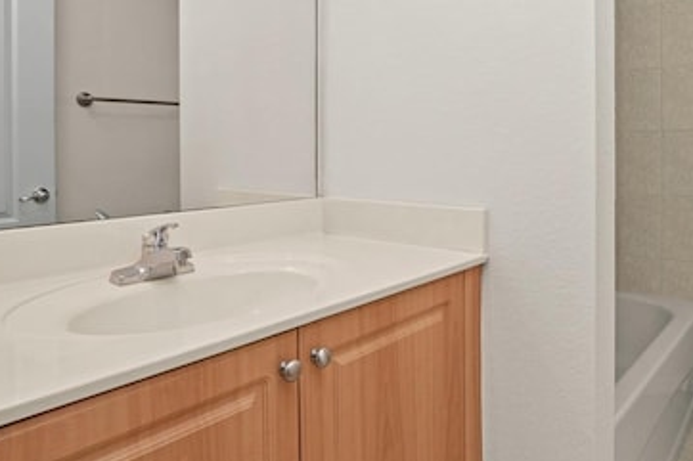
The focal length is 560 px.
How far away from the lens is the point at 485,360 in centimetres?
131

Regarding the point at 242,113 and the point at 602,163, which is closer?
the point at 602,163

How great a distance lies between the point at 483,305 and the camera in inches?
51.0

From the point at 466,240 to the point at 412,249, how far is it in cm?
13

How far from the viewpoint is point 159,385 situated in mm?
749

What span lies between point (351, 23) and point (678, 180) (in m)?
1.66

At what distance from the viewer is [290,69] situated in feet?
5.12

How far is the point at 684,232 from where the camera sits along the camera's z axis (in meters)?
2.27

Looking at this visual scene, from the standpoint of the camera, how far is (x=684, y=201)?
2245 mm

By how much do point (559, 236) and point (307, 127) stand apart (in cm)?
78

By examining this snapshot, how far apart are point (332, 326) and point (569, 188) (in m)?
0.57

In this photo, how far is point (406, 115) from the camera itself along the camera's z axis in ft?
4.55

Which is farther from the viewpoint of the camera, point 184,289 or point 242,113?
point 242,113

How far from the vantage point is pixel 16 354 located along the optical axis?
776mm

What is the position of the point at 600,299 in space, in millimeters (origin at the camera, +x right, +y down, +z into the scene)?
(543, 147, 1144)

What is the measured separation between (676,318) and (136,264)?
197 cm

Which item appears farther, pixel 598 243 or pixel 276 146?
pixel 276 146

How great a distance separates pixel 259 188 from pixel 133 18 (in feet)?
1.64

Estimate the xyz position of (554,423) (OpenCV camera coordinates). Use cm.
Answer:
(46, 42, 121)

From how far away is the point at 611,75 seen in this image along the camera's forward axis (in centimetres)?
113

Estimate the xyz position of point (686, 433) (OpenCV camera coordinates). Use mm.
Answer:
(1297, 774, 2039)
